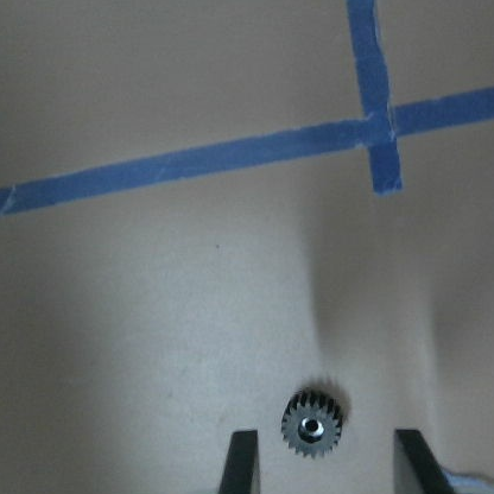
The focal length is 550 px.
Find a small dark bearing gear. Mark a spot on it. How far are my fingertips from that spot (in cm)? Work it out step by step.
Where the fingertips would meet: pixel (326, 466), depth: about 16.0 cm
Small dark bearing gear: pixel (312, 418), depth: about 19.7 cm
Forward = object depth - fingertip depth = 19.7 - 16.0 = 3.7 cm
Right of the fingertips: about -0.2 cm
Down from the fingertips: about -0.3 cm
Distance = sqrt(forward^2 + right^2 + down^2) = sqrt(3.7^2 + (-0.2)^2 + (-0.3)^2) = 3.7 cm
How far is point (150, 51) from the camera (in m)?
0.189
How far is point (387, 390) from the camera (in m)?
0.198
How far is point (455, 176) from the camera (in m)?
0.182
